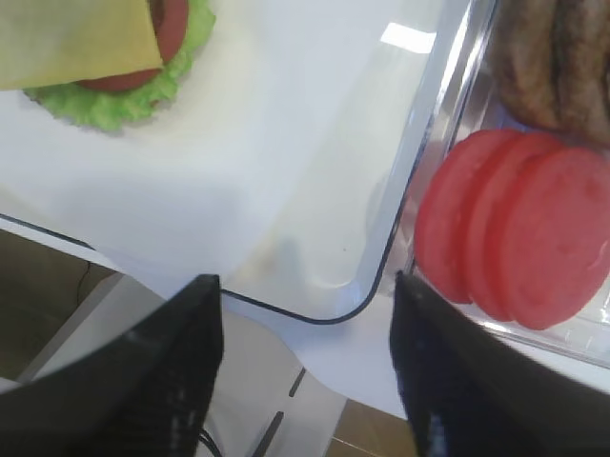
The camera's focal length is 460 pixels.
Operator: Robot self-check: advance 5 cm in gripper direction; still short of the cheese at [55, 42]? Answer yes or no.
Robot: yes
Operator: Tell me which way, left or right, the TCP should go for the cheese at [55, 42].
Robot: left
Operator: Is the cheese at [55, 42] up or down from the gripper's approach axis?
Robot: up
